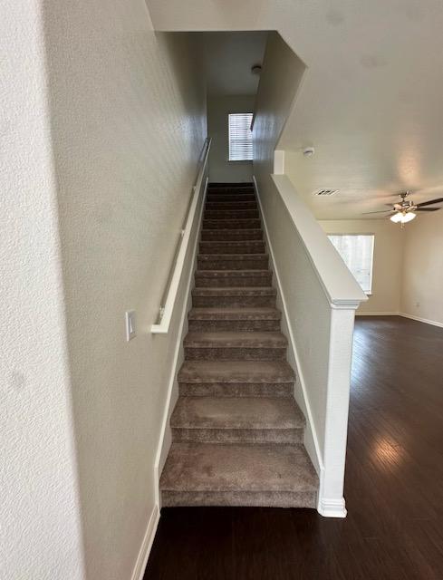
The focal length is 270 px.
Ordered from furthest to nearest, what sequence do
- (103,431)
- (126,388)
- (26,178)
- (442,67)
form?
(442,67), (126,388), (103,431), (26,178)

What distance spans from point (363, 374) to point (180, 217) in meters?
2.82

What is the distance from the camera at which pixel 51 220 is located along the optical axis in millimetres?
627

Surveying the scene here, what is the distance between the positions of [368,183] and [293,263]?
117 inches

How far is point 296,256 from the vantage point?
1.96 metres

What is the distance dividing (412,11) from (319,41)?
0.39 metres

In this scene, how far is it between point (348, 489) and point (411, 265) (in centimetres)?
660

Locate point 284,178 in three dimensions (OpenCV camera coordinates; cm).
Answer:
(63, -113, 270)

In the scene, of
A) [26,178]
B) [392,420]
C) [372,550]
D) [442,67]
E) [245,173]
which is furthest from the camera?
[245,173]

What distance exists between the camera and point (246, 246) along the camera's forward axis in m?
3.37

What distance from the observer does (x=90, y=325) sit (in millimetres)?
769

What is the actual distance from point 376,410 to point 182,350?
6.04ft

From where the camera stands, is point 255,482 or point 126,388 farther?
point 255,482

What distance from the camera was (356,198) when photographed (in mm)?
4906

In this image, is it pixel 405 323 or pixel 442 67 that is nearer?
pixel 442 67

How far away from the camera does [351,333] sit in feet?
4.38

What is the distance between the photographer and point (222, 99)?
572 cm

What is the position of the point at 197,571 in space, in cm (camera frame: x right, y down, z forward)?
(-11, 123, 116)

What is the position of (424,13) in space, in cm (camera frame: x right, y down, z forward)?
(91, -124, 120)

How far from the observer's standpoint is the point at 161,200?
1.56 metres

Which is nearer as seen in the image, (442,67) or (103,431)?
(103,431)

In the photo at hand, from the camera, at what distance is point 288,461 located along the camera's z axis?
1.58 metres

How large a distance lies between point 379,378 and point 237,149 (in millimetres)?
5226
